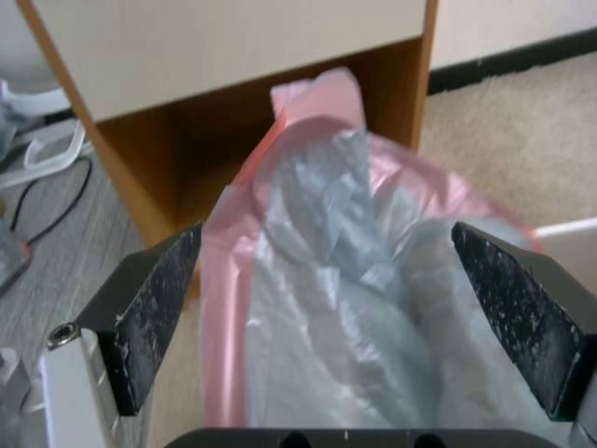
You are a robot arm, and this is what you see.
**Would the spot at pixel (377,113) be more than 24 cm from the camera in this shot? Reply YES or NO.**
YES

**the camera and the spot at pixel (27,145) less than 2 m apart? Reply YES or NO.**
YES

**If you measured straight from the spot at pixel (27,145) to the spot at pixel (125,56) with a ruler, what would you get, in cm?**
~83.5 cm

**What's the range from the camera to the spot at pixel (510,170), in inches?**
~24.9 in

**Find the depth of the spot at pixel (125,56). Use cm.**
~28.9 cm

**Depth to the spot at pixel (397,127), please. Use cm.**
~43.9 cm

